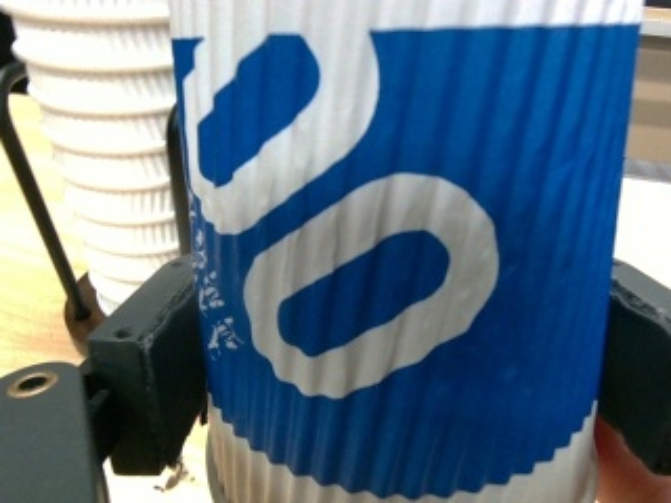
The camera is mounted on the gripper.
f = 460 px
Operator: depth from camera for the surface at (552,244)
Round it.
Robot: ~5 centimeters
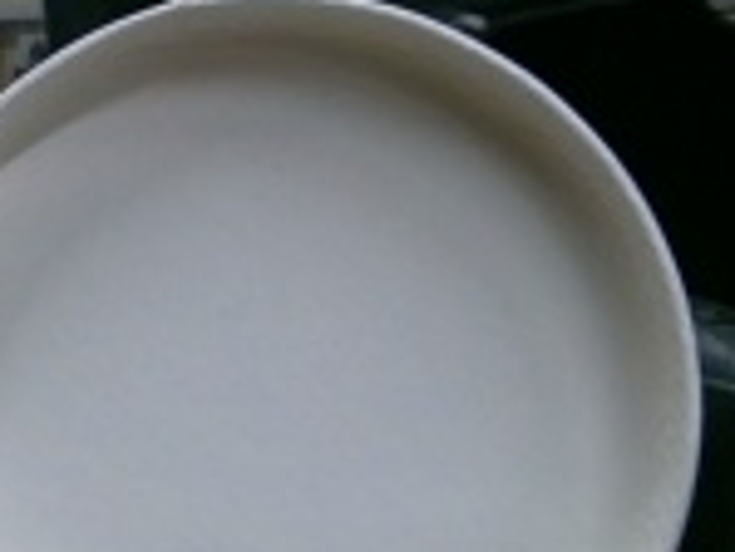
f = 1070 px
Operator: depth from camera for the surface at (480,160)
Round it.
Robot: ~9 centimeters
